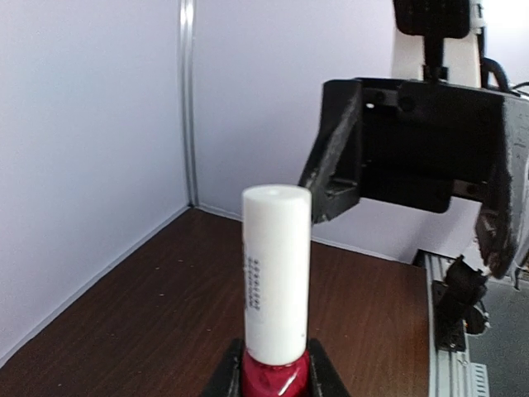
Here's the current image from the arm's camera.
Prompt: How wide does the hand have to open to take the white cap (cm)? Reply in plain English.
Response: Roughly 1.5cm.

Prompt: the depth at the white cap (cm)? Reply in plain English.
Response: 5.4cm or so.

